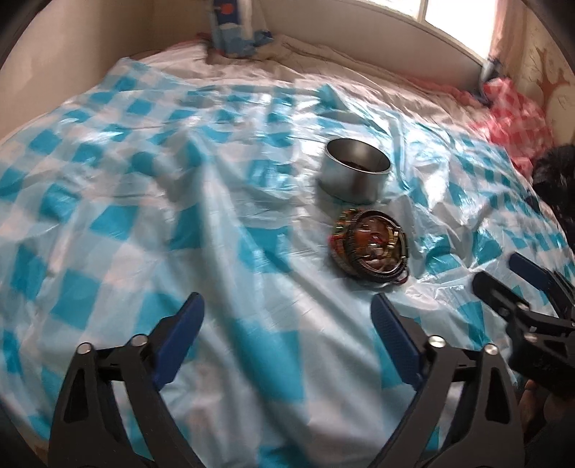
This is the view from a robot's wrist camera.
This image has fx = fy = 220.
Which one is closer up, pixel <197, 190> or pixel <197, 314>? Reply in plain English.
Checking pixel <197, 190> against pixel <197, 314>, the one with less depth is pixel <197, 314>.
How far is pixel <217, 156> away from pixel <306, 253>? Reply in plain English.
The distance from pixel <217, 156> to pixel <306, 253> is 18.3 cm.
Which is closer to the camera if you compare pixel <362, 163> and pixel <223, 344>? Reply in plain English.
Looking at pixel <362, 163> and pixel <223, 344>, the camera sits closer to pixel <223, 344>.
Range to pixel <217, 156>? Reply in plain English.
Pixel <217, 156> lies at roughly 28.2 cm from the camera.
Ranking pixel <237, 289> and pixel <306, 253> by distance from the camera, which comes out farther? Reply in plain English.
Of pixel <237, 289> and pixel <306, 253>, the one with the larger depth is pixel <306, 253>.
